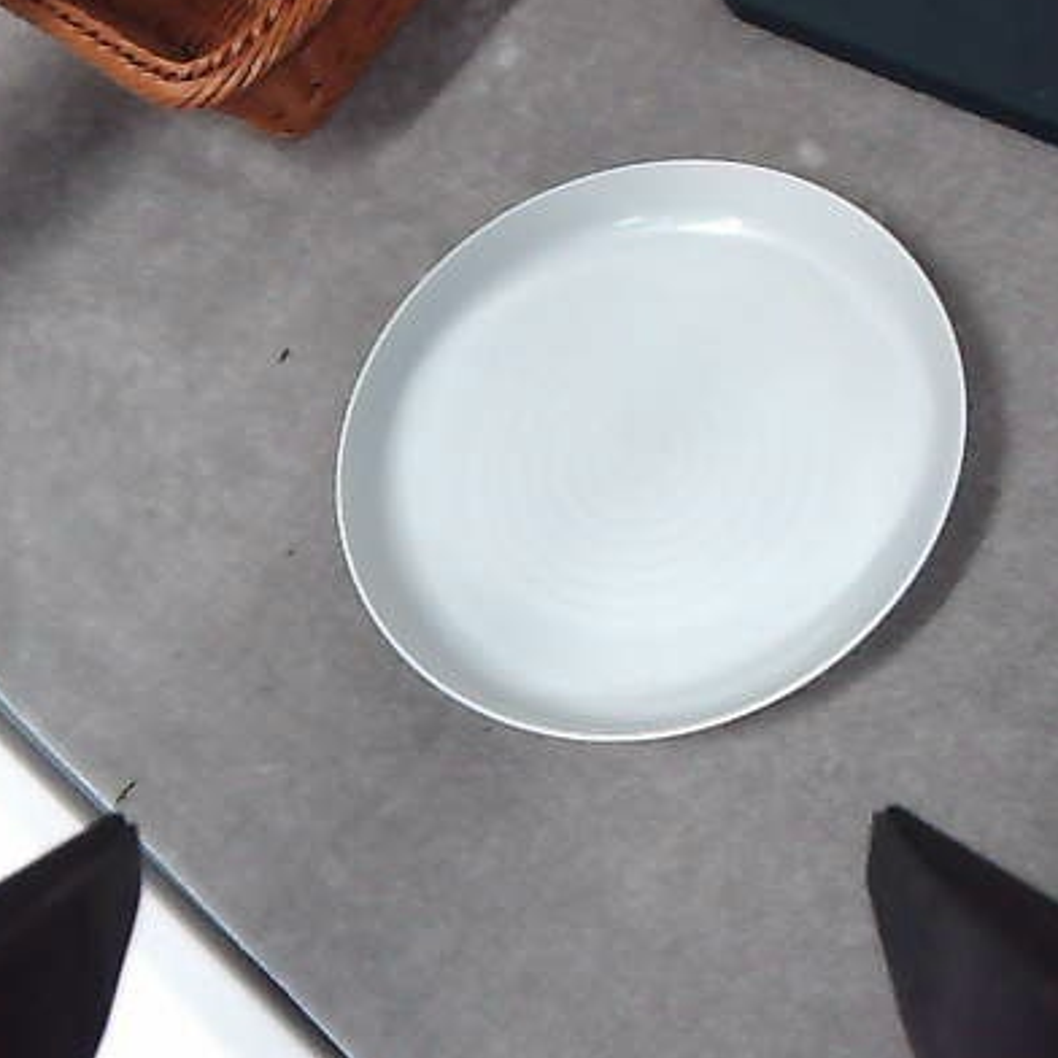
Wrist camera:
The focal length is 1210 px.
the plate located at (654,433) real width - 0.18 m
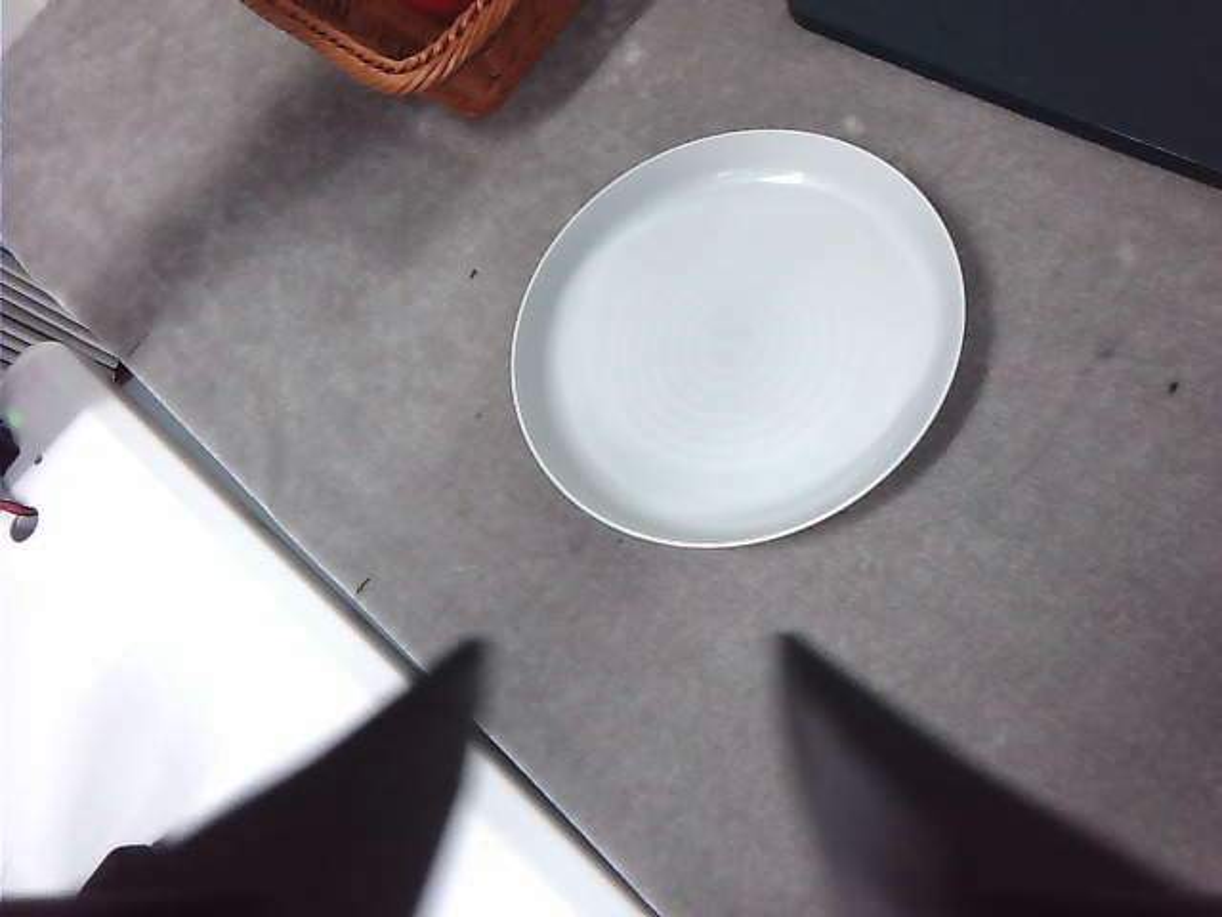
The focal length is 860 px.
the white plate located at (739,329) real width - 0.18 m
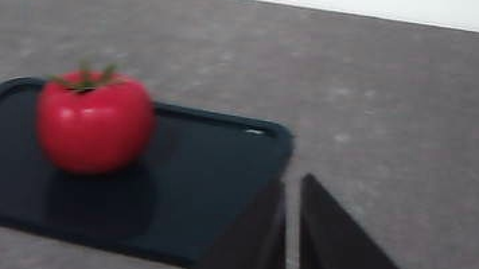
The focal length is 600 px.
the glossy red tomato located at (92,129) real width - 0.08 m
